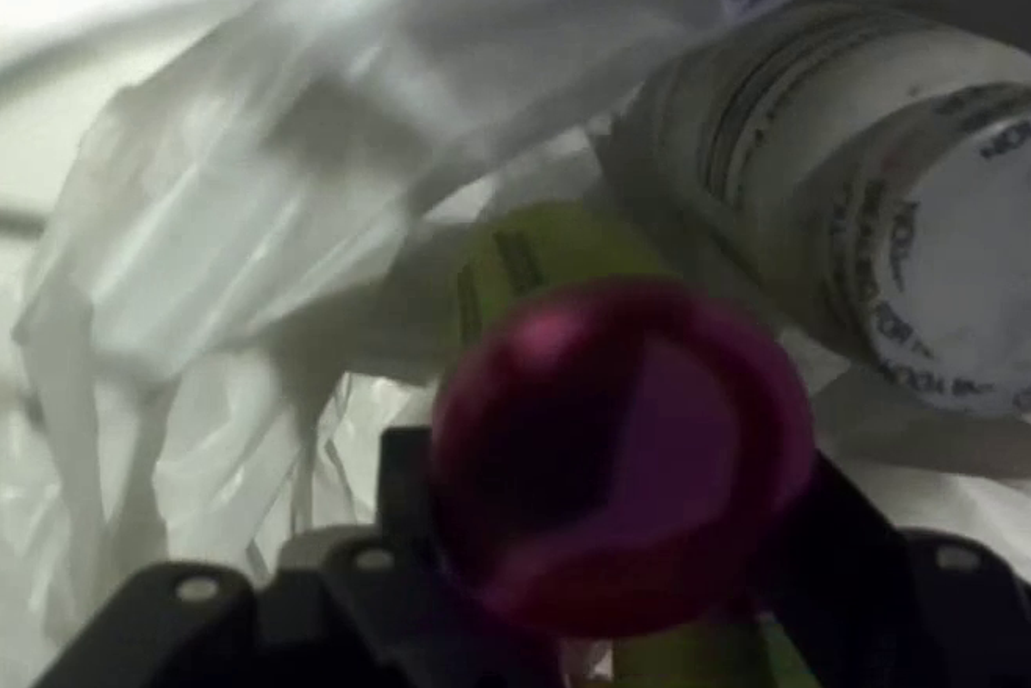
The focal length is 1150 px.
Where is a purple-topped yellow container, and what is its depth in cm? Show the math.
Location: (619, 459)
Endpoints: (461, 359), (756, 558)
Size in the image = sqrt((756 - 461)^2 + (558 - 359)^2) = 356 px
Physical size: about 4.6 cm
Distance from the camera = focal length * physical size / size in the image = 1150 * 4.6 / 356 = 14.9 cm
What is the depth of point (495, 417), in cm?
14.4
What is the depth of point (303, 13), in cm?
14.6
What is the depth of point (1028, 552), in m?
0.228
